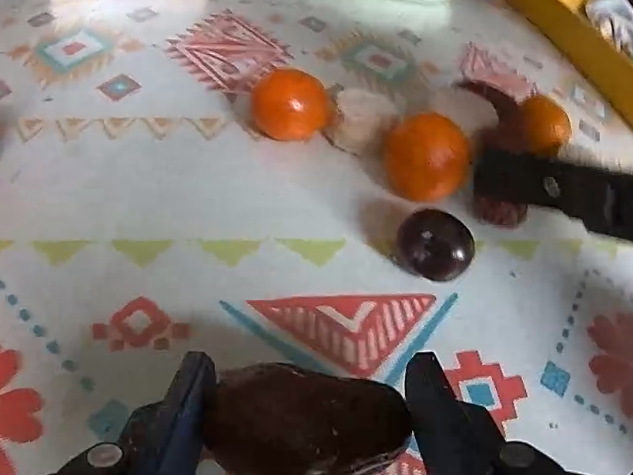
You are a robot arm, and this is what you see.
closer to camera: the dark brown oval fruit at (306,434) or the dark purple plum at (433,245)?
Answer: The dark brown oval fruit
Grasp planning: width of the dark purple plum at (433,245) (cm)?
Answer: 2.8 centimeters
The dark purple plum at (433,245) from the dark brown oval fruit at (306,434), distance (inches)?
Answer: 3.3 inches
